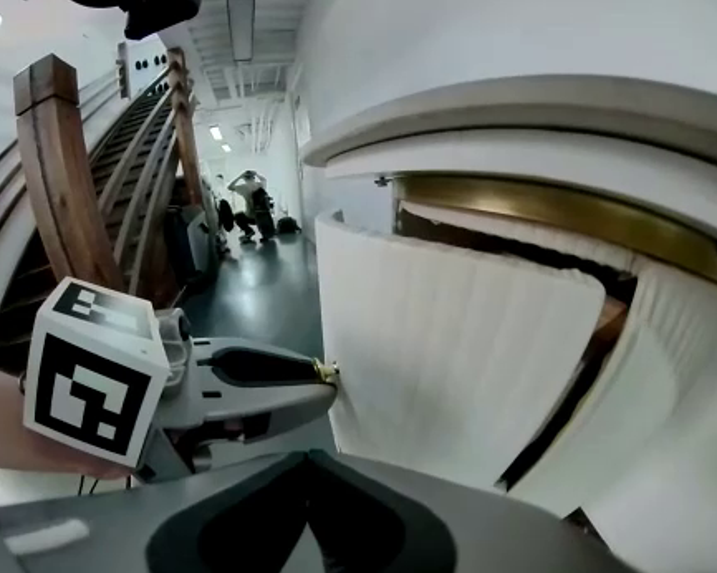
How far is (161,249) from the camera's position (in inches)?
55.28

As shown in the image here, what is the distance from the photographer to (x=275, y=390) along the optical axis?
152 mm

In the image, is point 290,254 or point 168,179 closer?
point 168,179

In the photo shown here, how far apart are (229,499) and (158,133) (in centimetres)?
221.2

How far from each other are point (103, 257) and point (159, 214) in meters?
1.13

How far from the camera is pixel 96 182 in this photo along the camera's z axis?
78.3 centimetres

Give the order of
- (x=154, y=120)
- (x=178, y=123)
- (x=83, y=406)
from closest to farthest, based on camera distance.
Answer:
(x=83, y=406) → (x=154, y=120) → (x=178, y=123)

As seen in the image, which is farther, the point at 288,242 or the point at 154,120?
the point at 288,242

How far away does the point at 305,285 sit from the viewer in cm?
201.0

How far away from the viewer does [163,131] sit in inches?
54.80

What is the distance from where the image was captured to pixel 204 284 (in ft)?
6.39

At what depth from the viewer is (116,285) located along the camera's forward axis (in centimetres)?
62.1

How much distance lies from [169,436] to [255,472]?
68 millimetres

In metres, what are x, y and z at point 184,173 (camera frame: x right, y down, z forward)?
(-1.659, -1.204, 2.062)

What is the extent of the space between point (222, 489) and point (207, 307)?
77.12 inches

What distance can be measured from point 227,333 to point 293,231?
3166 mm

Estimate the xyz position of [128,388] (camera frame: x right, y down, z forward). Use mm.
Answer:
(-100, 42, 75)

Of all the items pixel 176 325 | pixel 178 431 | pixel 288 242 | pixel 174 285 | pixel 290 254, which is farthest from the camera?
pixel 288 242

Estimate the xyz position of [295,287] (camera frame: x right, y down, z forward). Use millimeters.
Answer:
(-508, 0, 1995)

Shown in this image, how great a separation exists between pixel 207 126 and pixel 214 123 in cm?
21.4

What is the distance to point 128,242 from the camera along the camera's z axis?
33.34 inches

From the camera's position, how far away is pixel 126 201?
3.030 ft

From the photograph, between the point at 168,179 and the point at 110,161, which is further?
the point at 168,179
